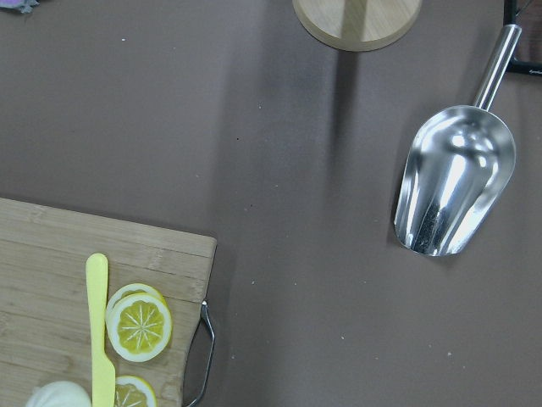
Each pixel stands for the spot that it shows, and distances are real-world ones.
the spot at pixel (210, 52) distance from the spot at pixel (439, 13)	26.9 centimetres
shallower of the spot at pixel (439, 13) and the spot at pixel (485, 212)	the spot at pixel (485, 212)
true distance the spot at pixel (212, 71) to the metal scoop near (454, 183)	28.5 centimetres
camera range to the metal scoop near (454, 183)	38.4 centimetres
camera range to the spot at pixel (63, 384)	35.7 centimetres
